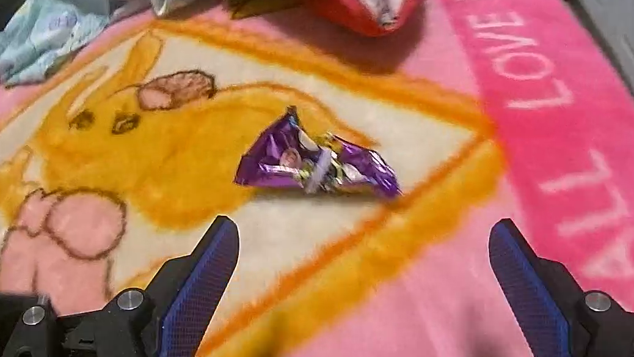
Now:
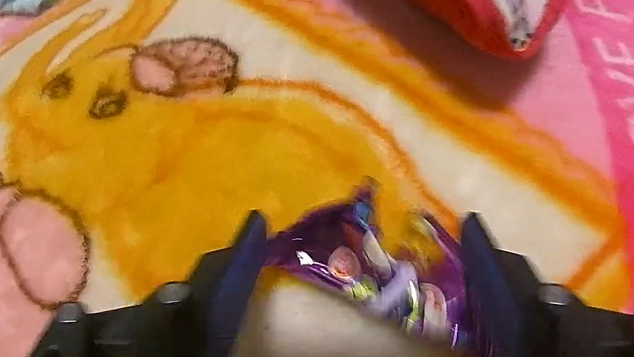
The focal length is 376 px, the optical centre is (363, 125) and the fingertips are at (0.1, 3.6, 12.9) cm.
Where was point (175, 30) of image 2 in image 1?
[166, 70]
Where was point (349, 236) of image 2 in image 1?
[289, 142]
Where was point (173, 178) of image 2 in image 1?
[181, 154]
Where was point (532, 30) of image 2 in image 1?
[397, 15]
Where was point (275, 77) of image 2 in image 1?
[240, 83]
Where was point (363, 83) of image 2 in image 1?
[297, 75]
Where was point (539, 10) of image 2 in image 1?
[400, 1]
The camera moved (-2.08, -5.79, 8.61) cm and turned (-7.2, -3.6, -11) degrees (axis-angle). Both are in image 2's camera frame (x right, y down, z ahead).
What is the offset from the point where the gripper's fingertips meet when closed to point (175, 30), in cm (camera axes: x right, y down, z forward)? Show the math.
In image 1: (166, 70)
Lens distortion: too large to triangulate
Estimated depth ≈ 22.0 cm
Right of the camera ≈ -12.4 cm
Down from the camera ≈ -6.3 cm
Offset = (right, down, depth) - fingertips = (-12.4, -6.3, 22.0) - (0.1, 3.6, 12.9) = (-12.5, -9.9, 9.1) cm
Would closing now pinch that exact spot? no
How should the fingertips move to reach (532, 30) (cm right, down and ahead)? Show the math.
In image 1: (397, 15)
Lens distortion: too large to triangulate
Estimated depth ≈ 15.5 cm
Right of the camera ≈ 7.7 cm
Down from the camera ≈ -4.3 cm
Offset = (right, down, depth) - fingertips = (7.7, -4.3, 15.5) - (0.1, 3.6, 12.9) = (7.6, -7.9, 2.6) cm
Would closing now pinch that exact spot? no
